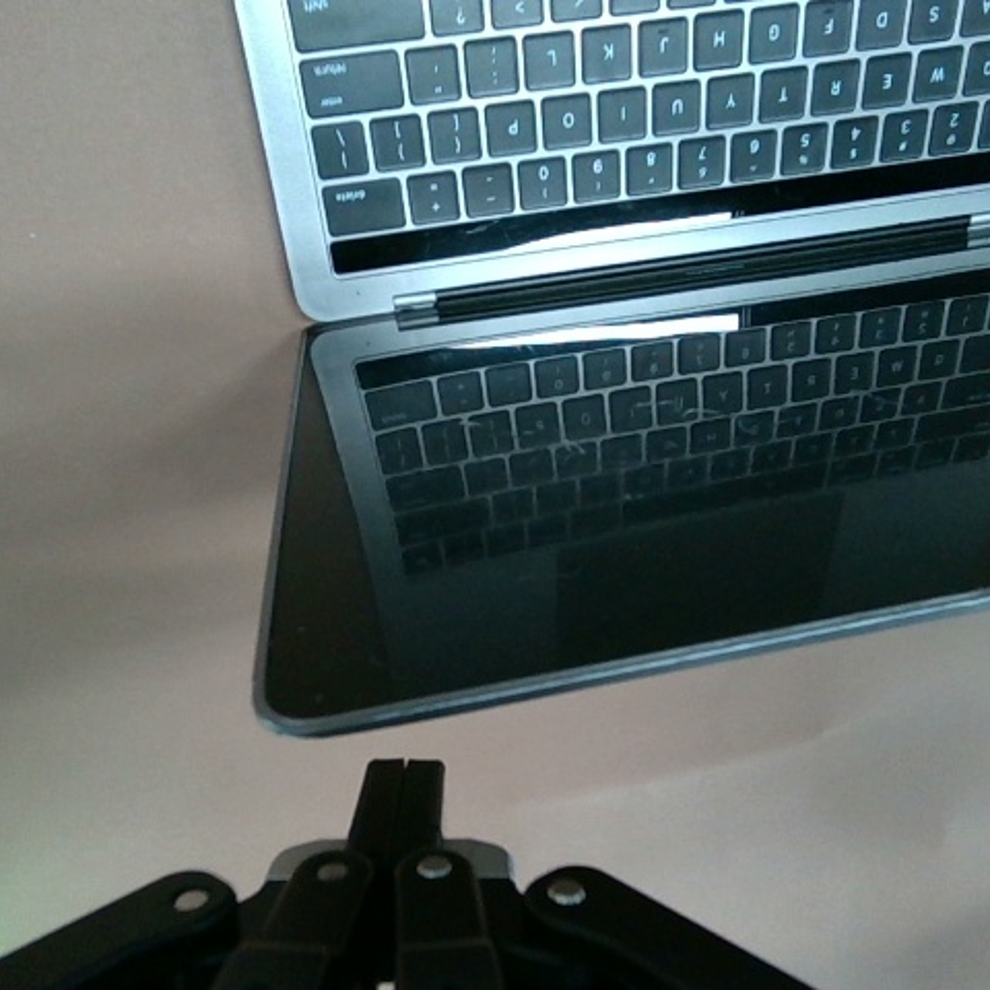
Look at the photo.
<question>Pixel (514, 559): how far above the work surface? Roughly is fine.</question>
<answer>approximately 143 mm</answer>
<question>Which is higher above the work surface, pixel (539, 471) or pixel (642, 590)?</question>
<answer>pixel (642, 590)</answer>
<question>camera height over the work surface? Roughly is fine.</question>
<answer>approximately 290 mm</answer>
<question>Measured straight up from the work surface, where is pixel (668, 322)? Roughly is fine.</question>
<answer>approximately 37 mm</answer>
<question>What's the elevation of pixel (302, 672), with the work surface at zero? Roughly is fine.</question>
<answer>approximately 168 mm</answer>
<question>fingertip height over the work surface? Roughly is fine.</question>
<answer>approximately 172 mm</answer>
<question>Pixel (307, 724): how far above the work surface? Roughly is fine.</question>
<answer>approximately 179 mm</answer>
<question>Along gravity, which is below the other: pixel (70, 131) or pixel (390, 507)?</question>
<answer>pixel (70, 131)</answer>
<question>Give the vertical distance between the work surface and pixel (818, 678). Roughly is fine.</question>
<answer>approximately 0 mm</answer>
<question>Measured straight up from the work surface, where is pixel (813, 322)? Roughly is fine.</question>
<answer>approximately 52 mm</answer>
